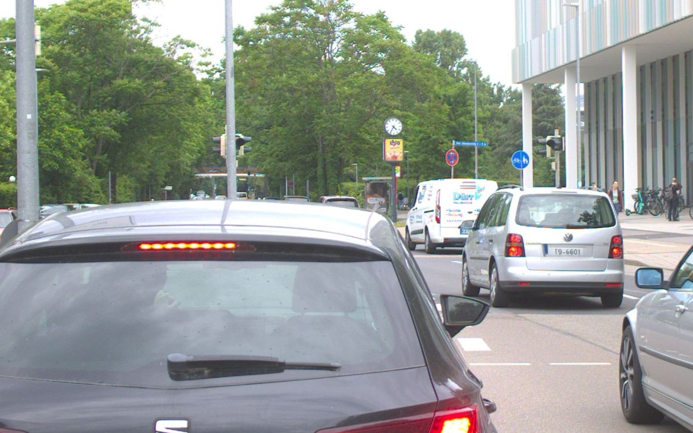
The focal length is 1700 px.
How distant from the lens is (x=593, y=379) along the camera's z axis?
45.1 ft

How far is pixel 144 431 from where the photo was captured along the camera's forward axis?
4069mm

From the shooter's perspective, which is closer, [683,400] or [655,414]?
[683,400]

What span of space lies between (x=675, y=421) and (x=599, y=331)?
8836mm

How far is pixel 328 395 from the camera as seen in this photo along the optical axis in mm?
4193

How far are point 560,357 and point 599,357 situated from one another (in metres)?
0.36

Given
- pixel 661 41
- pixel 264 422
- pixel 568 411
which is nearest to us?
pixel 264 422

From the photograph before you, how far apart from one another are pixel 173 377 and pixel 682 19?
67964 mm

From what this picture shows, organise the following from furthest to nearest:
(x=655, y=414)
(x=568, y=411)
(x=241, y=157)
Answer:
(x=241, y=157) > (x=568, y=411) > (x=655, y=414)

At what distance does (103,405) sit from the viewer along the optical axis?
13.5 ft

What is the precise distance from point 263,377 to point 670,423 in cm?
606

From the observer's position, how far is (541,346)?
16.8 m

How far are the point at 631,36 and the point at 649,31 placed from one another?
151 inches

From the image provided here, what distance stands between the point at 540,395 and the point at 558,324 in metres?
6.90

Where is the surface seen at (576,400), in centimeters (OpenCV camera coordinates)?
(165, 131, 1220)

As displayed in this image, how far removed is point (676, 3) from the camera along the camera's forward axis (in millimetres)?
70986

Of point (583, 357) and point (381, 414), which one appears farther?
point (583, 357)

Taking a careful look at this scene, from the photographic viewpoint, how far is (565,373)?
14.2 m

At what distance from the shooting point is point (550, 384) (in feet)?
43.7

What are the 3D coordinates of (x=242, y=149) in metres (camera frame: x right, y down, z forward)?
(-2.59, -1.66, 42.19)

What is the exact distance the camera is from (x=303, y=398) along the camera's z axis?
162 inches

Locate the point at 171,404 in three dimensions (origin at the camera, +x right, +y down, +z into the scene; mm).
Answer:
(-424, 452, 4125)

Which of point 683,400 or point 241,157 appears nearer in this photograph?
point 683,400
